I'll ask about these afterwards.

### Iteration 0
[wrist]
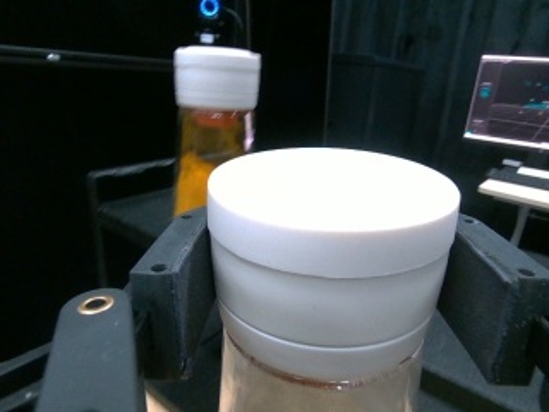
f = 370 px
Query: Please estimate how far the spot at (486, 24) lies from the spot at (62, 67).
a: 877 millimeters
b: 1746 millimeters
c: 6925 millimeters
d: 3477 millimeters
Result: b

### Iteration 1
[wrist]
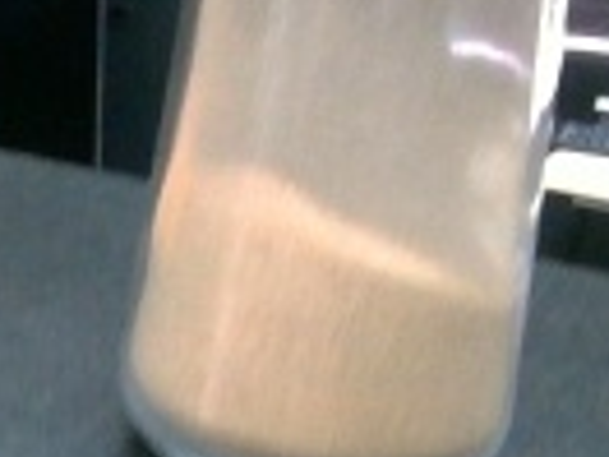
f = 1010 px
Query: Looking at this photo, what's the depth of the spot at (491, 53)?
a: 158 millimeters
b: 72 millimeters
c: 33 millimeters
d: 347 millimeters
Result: a
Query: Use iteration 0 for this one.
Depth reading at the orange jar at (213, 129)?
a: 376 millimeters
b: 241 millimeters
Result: b
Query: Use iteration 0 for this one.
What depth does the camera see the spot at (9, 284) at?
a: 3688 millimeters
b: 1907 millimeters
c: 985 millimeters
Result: c
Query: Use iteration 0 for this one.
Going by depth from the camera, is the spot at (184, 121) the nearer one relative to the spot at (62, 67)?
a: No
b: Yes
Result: b
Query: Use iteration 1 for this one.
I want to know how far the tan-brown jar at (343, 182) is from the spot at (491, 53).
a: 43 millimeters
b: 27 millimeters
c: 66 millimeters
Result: b
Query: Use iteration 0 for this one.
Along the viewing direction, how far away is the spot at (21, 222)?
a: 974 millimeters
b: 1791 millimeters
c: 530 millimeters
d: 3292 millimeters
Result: a
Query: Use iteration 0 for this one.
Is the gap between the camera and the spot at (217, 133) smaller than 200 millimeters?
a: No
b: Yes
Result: a
